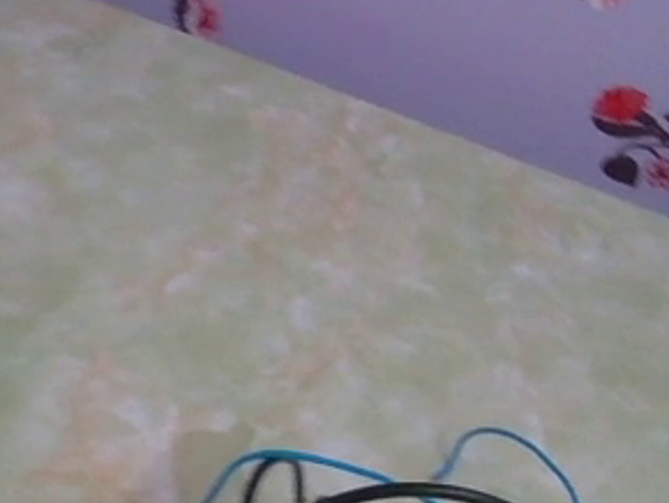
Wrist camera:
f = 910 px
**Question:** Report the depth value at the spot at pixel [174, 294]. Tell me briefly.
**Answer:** Its depth is about 0.379 m.

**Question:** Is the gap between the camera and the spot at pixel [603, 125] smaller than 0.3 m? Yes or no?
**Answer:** No

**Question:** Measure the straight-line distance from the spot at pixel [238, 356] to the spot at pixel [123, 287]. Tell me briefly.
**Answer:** Just about 0.059 m.

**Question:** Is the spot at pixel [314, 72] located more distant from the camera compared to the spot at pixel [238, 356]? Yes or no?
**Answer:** Yes

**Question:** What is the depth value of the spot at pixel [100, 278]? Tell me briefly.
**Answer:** It's roughly 0.377 m from the lens.

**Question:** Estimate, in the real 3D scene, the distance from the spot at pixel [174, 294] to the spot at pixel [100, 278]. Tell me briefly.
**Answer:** Around 0.032 m, point to point.

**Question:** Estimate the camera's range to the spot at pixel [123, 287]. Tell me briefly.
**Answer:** 0.375 m, roughly.

